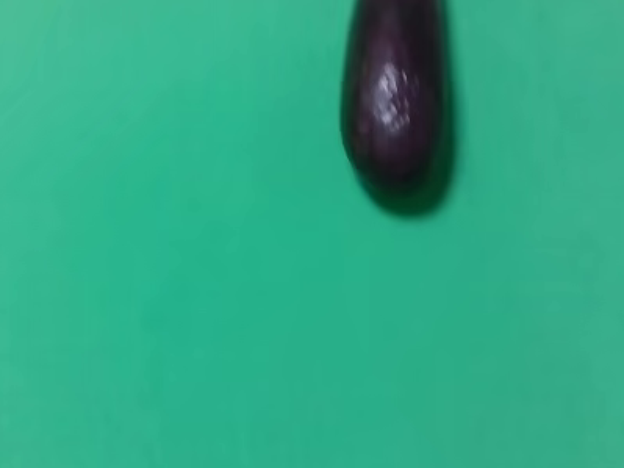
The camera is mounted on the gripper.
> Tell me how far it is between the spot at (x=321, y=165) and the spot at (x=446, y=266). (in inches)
Around 2.7 in, point to point.
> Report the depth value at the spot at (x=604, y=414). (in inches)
Approximately 14.8 in.
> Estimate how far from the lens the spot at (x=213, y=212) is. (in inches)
Maybe 15.9 in.
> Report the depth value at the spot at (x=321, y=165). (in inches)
I'd say 16.3 in.
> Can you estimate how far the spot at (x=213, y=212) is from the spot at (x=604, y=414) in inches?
6.9 in
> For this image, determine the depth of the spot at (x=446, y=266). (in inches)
It's 15.6 in away.
